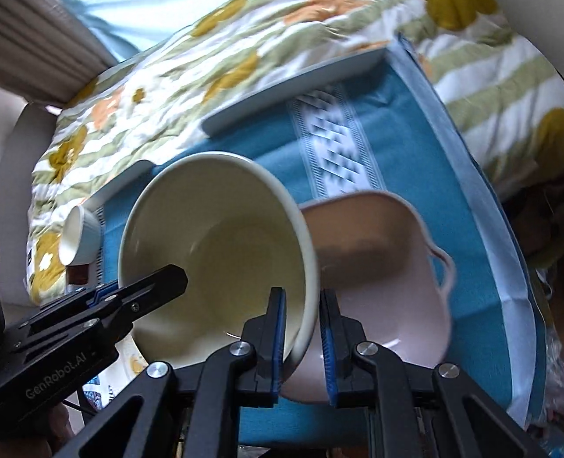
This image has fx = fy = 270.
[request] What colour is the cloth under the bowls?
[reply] Mostly blue
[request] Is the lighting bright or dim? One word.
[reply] Dim
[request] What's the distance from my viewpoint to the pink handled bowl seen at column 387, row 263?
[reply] 0.191m.
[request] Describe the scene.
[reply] A black gripper holds a cream bowl by its rim, with a pinkish bowl that has a handle beside it. Beneath them is a blue surface with a pale patterned strip, and a floral striped fabric lies behind. A small white cup-like object is at the left.
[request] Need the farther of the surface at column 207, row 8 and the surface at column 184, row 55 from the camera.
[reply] The surface at column 207, row 8.
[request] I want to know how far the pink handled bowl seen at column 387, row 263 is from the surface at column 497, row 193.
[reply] 0.403m.
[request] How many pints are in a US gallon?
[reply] Eight pints
